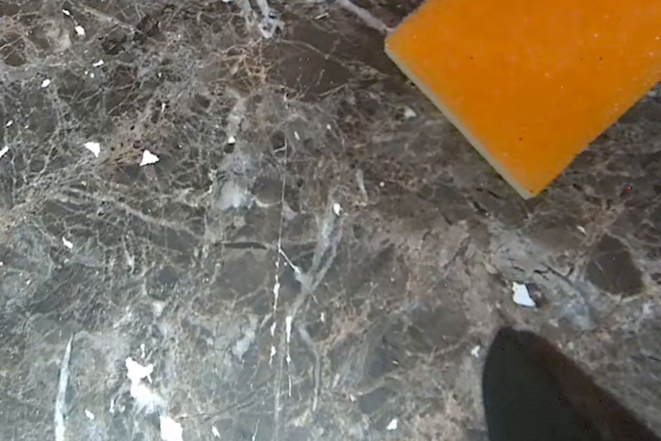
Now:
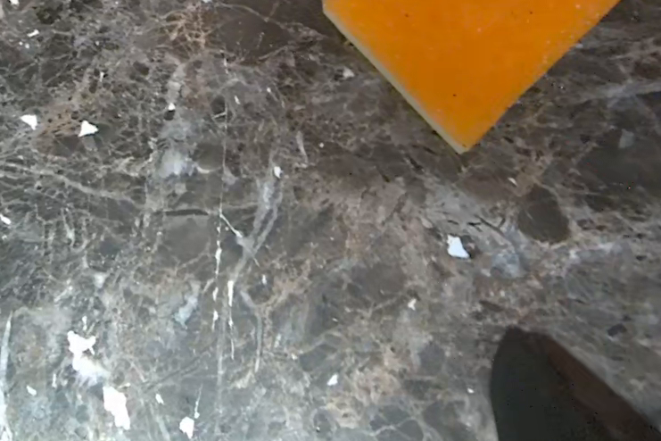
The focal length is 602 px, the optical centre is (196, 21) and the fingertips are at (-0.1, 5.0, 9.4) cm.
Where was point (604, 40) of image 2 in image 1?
out of view
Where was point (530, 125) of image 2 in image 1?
[599, 173]
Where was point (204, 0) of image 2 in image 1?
[265, 36]
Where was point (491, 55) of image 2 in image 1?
[558, 100]
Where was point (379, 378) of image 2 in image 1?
[441, 426]
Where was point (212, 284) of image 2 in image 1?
[270, 318]
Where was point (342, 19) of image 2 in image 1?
[405, 58]
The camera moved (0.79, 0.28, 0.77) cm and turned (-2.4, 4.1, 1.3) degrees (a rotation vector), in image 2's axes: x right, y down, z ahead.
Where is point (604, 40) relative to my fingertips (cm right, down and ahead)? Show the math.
In image 1: out of view, so can't triangulate
Depth by eye ~ 21.6 cm
Right of the camera = (x - centre x) * depth / focal length = (604 - 196) * 21.6 / 602 = 14.6 cm
Down from the camera = (y - centre y) * depth / focal length = (40 - 21) * 21.6 / 602 = 0.7 cm
From the fingertips = (right, down, depth) - fingertips = (14.6, 0.7, 21.6) - (-0.1, 5.0, 9.4) = (14.7, -4.3, 12.2) cm
Between the fingers? no
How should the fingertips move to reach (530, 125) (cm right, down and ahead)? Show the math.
In image 1: (599, 173)
Lens distortion: small
Without the rotation = (599, 173) rotated by (2.4, -4.1, -1.3) degrees = (539, 132)
Disparity in x = 539 - 530 = 9 px, too small to triangulate
Depth by eye ~ 21.5 cm
Right of the camera ~ 11.9 cm
Down from the camera ~ 3.5 cm
From the fingertips = (right, down, depth) - fingertips = (11.9, 3.5, 21.5) - (-0.1, 5.0, 9.4) = (12.0, -1.5, 12.1) cm
Between the fingers? no
